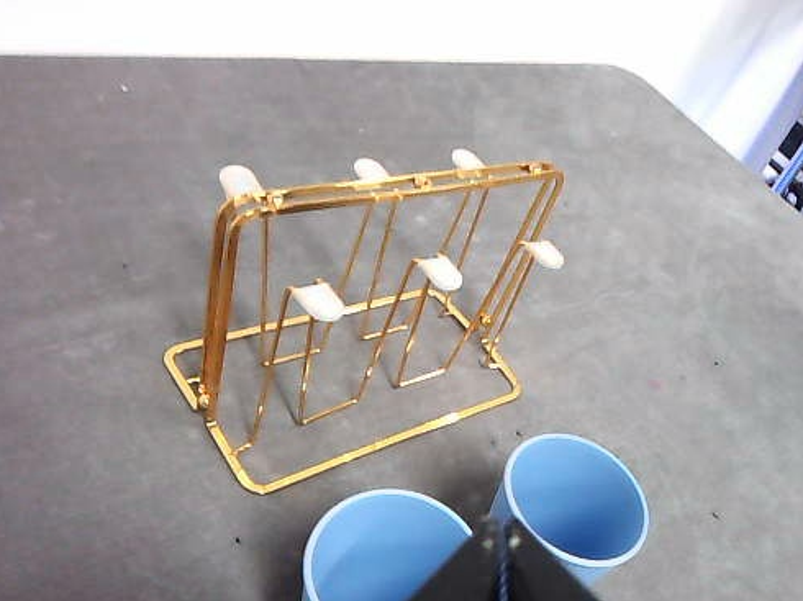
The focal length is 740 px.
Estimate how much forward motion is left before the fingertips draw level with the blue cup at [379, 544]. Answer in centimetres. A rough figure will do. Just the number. 21
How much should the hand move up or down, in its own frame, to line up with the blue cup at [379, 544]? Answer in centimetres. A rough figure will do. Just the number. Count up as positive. -13
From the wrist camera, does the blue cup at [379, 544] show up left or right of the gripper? left
